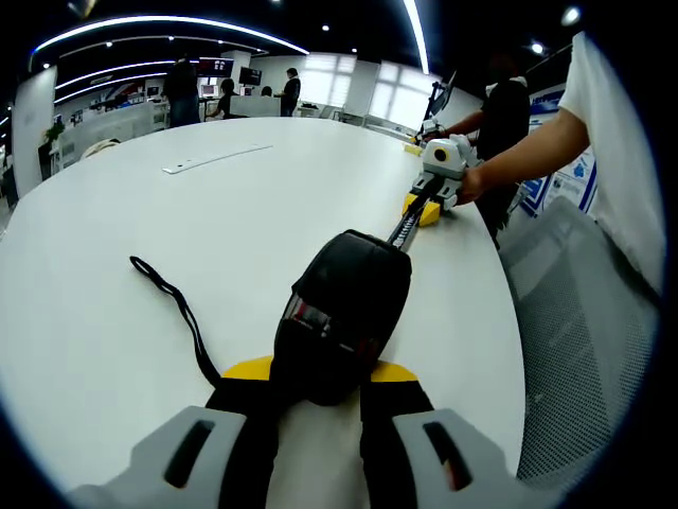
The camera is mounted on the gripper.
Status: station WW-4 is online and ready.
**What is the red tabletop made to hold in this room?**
The tabletop is white, not red.

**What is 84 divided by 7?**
12

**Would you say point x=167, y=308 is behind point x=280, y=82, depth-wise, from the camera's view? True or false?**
false

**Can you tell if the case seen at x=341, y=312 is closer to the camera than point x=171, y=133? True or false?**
true

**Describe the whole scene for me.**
A gripper with yellow-tipped jaws is at a black pouch-like item with a wrist strap on a large pale table. On the right, a person's arm holds another device against the same table. Behind them is an office-like room with several people, bright windows and strip lights on a dark ceiling.

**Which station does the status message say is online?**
WW-4

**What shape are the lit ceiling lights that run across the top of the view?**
Long, thin strips

